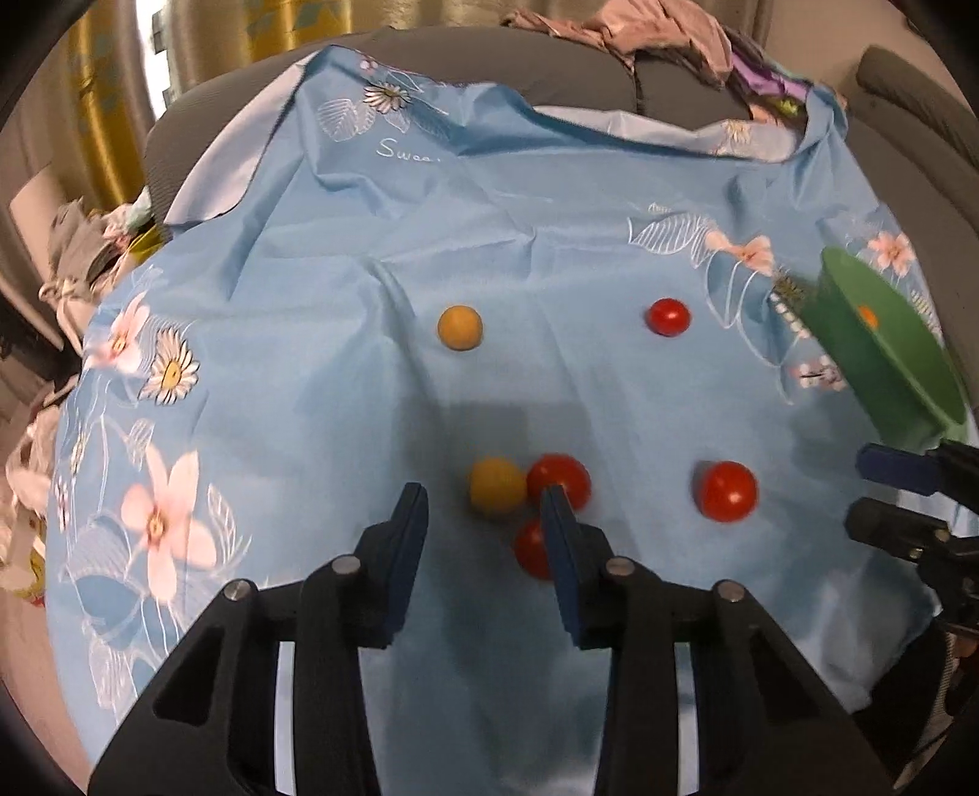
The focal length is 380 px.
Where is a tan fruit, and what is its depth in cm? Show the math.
Position in the image: (459, 327)
Opposite edges: (436, 328), (483, 328)
Size in the image = 483 − 436 = 47 px
Physical size ≈ 2.6 cm
Distance from the camera = focal length × physical size ÷ size in the image = 380 × 2.6 ÷ 47 = 21.0 cm
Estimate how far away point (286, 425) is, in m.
0.179
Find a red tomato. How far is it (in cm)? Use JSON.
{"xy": [668, 317], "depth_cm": 22.0}
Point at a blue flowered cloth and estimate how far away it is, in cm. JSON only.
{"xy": [305, 380], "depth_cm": 18.9}
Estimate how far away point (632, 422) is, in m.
0.193
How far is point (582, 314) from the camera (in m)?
0.237
